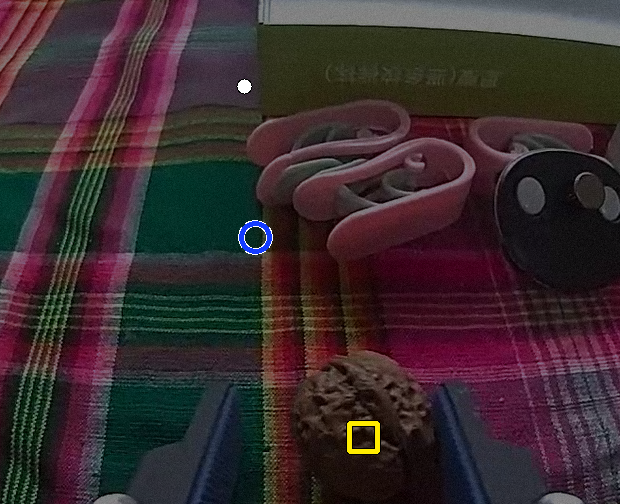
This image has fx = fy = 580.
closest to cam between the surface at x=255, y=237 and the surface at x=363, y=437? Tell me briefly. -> It looks like the surface at x=363, y=437 is nearer.
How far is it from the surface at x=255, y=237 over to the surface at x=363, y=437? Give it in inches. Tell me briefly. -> They're about 2.9 inches apart.
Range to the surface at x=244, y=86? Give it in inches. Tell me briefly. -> I'd estimate 8.2 inches.
